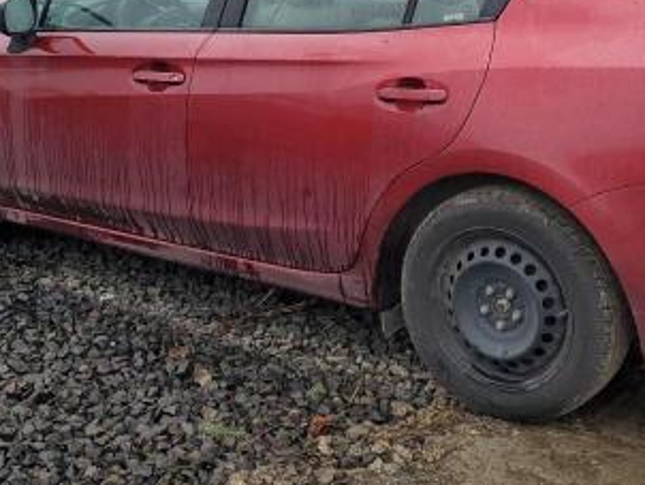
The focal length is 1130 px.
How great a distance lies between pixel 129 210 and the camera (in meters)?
4.07

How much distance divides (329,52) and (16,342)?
58.7 inches

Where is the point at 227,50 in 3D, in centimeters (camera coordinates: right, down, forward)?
(-31, -63, 365)

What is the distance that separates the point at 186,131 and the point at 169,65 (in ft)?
0.78

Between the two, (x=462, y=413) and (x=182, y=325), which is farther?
(x=182, y=325)

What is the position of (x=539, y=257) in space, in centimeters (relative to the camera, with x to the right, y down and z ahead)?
(60, 4, 311)

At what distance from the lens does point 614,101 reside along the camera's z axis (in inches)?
113

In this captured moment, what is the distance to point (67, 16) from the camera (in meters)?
4.26

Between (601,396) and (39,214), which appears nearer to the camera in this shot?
(601,396)

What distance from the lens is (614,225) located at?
2.91 m

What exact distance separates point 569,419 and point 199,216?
1384 mm

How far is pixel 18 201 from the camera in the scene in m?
4.52

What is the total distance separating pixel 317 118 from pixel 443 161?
0.45m

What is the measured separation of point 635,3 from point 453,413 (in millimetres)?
1333

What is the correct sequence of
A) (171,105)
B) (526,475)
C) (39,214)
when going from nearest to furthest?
(526,475), (171,105), (39,214)

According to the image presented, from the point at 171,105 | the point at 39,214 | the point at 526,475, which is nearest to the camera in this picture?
the point at 526,475

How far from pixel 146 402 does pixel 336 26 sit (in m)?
1.28

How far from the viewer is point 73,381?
364 cm

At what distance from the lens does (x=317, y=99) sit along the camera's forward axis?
3.40 meters

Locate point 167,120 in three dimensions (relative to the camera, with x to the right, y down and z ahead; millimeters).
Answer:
(-521, -412, 3822)

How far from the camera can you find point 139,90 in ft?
12.8

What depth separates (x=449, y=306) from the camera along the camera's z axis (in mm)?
3354
